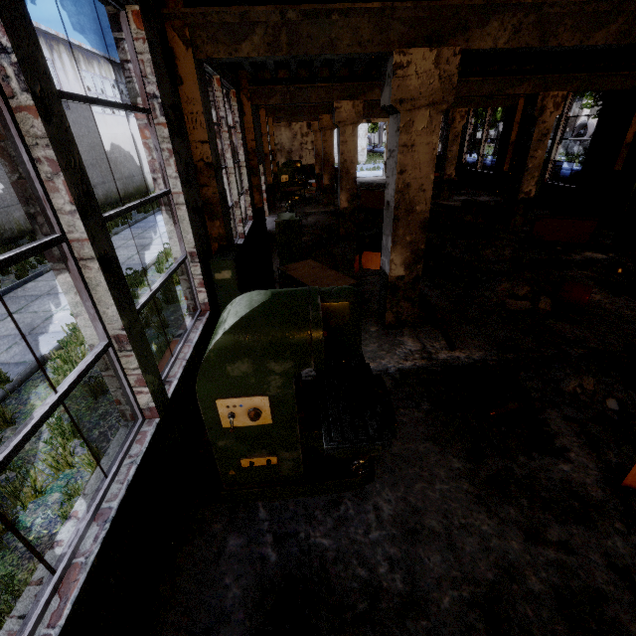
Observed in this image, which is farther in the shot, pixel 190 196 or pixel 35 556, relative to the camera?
pixel 190 196

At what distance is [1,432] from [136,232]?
1135 cm

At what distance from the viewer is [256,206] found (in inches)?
401

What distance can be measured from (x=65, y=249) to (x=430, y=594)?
11.6ft

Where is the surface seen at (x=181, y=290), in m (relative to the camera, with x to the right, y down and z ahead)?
(-3.39, -0.68, 7.89)

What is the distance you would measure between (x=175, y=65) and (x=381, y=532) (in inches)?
212

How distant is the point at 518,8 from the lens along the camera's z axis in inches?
144

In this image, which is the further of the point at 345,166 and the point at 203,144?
the point at 345,166

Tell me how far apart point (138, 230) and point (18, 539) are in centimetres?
1320

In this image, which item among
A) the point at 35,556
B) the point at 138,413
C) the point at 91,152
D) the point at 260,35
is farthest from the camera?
the point at 91,152

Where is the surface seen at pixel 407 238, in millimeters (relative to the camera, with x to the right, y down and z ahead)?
(1388, -1234, 4906)

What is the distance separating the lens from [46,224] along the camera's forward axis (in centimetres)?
192

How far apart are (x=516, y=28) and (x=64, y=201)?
203 inches

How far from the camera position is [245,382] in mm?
2457

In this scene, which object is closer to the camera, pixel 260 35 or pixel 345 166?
pixel 260 35

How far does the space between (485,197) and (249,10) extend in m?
16.4

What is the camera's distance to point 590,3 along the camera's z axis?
3672 mm

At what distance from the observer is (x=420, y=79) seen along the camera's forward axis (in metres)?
3.94

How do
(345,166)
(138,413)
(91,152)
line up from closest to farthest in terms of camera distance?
(138,413) → (345,166) → (91,152)

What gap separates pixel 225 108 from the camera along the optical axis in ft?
21.3

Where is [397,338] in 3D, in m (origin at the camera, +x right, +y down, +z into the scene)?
(1.36, 0.35, 5.48)

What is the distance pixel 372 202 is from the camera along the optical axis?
1508 cm

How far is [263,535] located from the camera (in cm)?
284
